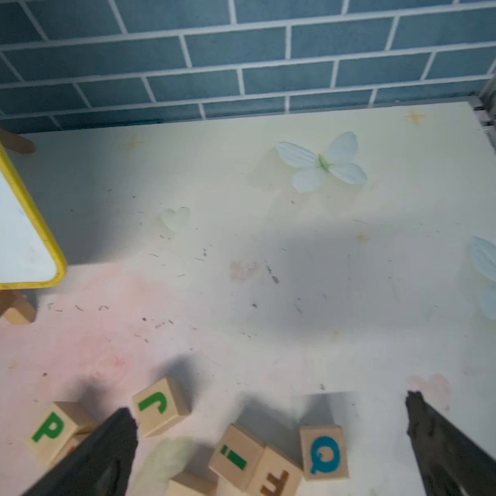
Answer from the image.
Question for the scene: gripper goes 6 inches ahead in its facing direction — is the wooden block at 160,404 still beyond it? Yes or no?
no
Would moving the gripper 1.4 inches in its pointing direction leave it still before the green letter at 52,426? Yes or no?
yes
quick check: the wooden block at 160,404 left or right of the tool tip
left
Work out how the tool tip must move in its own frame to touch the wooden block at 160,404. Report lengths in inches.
left: 3.1, down: 4.0, forward: 3.1
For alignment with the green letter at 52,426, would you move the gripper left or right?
left
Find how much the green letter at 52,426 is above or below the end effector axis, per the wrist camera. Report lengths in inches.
down: 4.4
